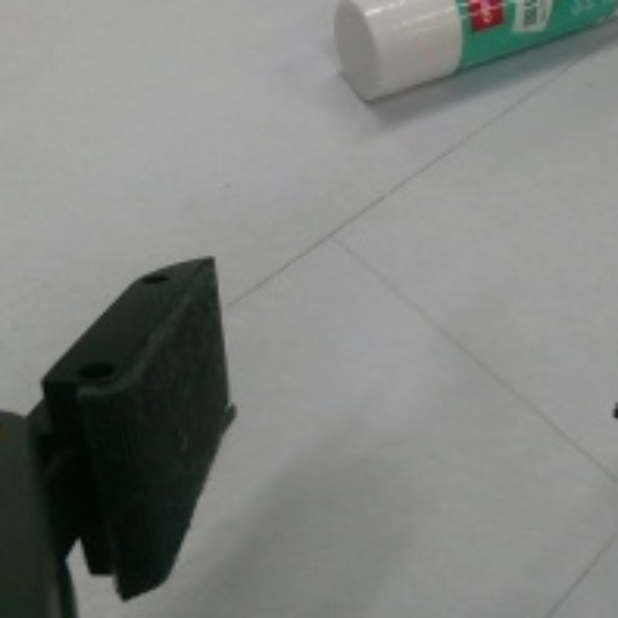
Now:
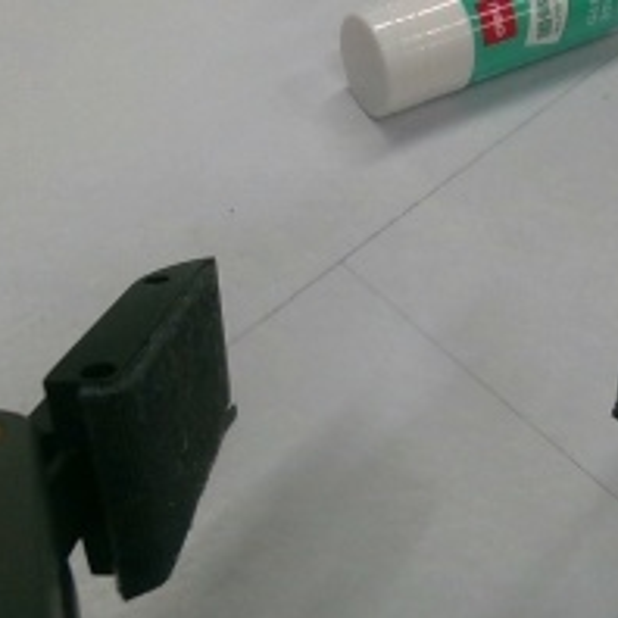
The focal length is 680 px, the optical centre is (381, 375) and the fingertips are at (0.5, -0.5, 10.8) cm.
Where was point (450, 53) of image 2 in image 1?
[439, 39]
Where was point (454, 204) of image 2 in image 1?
[441, 183]
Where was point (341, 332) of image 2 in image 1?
[331, 301]
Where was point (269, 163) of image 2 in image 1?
[264, 142]
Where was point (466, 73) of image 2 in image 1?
[455, 58]
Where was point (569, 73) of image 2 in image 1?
[555, 61]
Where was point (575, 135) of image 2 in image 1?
[560, 120]
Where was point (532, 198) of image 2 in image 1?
[517, 178]
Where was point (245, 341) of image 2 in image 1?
[237, 306]
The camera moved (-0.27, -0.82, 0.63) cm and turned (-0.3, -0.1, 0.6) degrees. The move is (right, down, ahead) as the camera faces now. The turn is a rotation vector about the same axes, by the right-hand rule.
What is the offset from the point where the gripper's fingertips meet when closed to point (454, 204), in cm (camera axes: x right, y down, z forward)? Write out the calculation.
Match in image 1: (441, 183)
Lens distortion: small
Corrected for the turn = (441, 183) rotated by (0.3, 0.1, -0.6) degrees = (440, 178)
Parallax in y = 178 − 204 = -26 px
Pixels from centre = 178 − 375 = -197 px
Depth = (focal length × move down − pixels from centre × move ahead) ÷ parallax = (680 × (-0.82) − (-197) × 0.63) ÷ (-26) = (-557.6 − (-124.11)) ÷ (-26) = -433.49 ÷ (-26) = 16.7 cm
Right of the camera = (x − centre x) × depth ÷ focal length = (454 − 381) × 16.7 ÷ 680 = 1.8 cm
Down from the camera = (y − centre y) × depth ÷ focal length = (204 − 375) × 16.7 ÷ 680 = -4.2 cm
Offset = (right, down, depth) − fingertips = (1.8, -4.2, 16.7) − (0.5, -0.5, 10.8) = (1.3, -3.7, 5.9) cm
Between the fingers? no
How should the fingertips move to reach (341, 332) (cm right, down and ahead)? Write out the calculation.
Match in image 1: (331, 301)
Lens distortion: small
Corrected for the turn = (331, 301) rotated by (0.3, 0.1, -0.6) degrees = (331, 298)
Parallax in y = 298 − 332 = -34 px
Pixels from centre = 298 − 375 = -77 px
Depth = (focal length × move down − pixels from centre × move ahead) ÷ parallax = (680 × (-0.82) − (-77) × 0.63) ÷ (-34) = (-557.6 − (-48.51)) ÷ (-34) = -509.09 ÷ (-34) = 15.0 cm
Right of the camera = (x − centre x) × depth ÷ focal length = (341 − 381) × 15.0 ÷ 680 = -0.9 cm
Down from the camera = (y − centre y) × depth ÷ focal length = (332 − 375) × 15.0 ÷ 680 = -0.9 cm
Offset = (right, down, depth) − fingertips = (-0.9, -0.9, 15.0) − (0.5, -0.5, 10.8) = (-1.4, -0.4, 4.2) cm
Between the fingers? no
